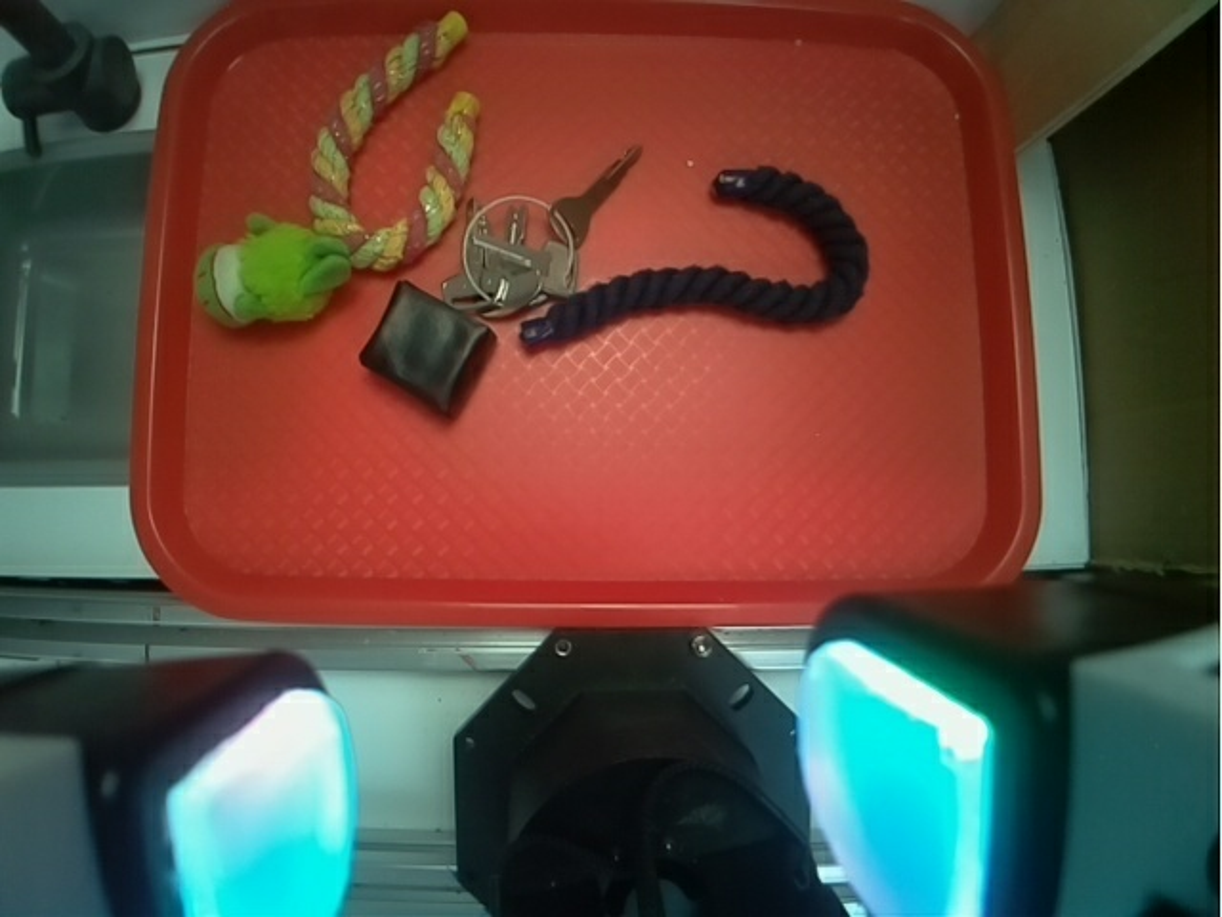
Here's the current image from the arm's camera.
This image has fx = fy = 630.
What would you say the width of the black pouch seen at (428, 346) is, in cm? Close to 5 cm.
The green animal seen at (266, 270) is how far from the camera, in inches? Around 10 in.
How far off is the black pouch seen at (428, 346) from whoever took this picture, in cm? 27 cm.
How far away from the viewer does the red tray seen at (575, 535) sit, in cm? It's 28 cm away.
